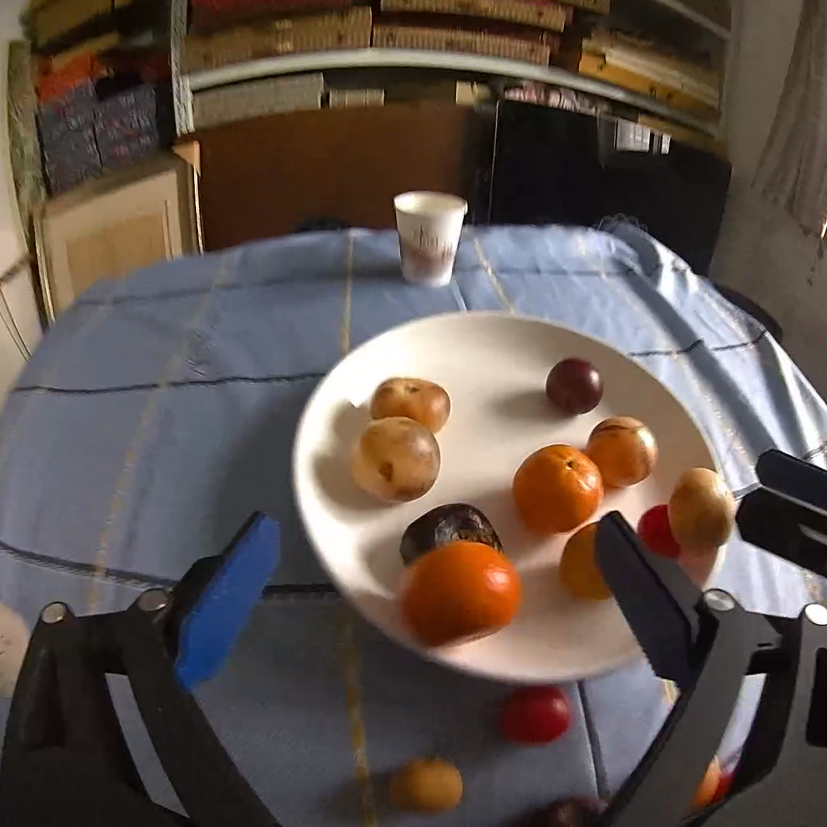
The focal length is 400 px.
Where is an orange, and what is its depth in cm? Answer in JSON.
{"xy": [556, 488], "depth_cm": 18.6}
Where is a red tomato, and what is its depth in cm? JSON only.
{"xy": [534, 715], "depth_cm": 12.5}
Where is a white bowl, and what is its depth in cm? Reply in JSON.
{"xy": [490, 361], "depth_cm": 30.2}
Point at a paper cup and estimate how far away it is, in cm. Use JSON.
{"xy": [428, 218], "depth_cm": 35.1}
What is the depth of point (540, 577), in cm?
19.0
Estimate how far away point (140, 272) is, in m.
0.416
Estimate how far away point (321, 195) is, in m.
1.031
